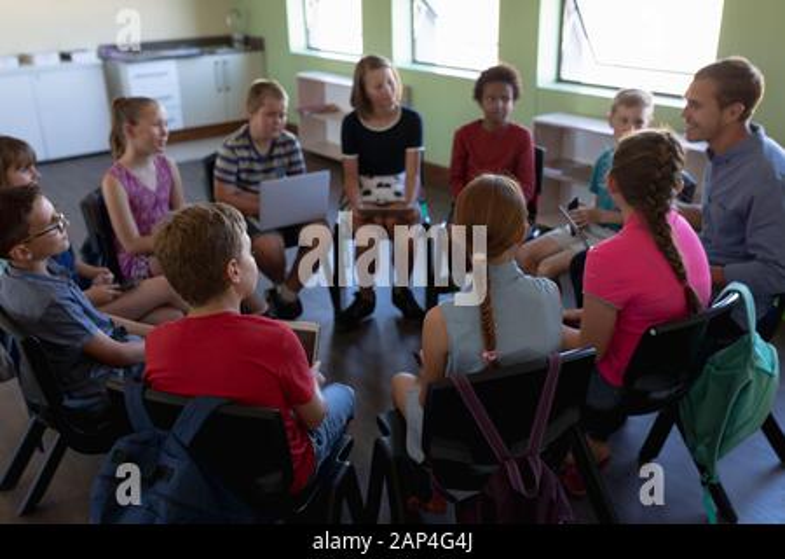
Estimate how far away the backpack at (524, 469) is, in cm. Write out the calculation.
Endpoints: (552, 354), (564, 522)
Actual span ≈ 35.5 cm
Span in the image = √((564 - 552)² + (522 - 354)²) = 168 px
Focal length ≈ 710 px
Distance = focal length × actual span / span in the image = 710 × 35.5 / 168 = 150.0 cm
